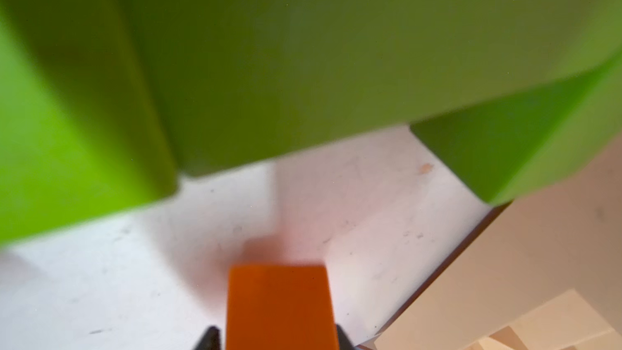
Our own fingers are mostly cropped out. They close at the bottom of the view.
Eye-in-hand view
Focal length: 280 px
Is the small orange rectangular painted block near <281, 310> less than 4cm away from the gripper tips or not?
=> Yes.
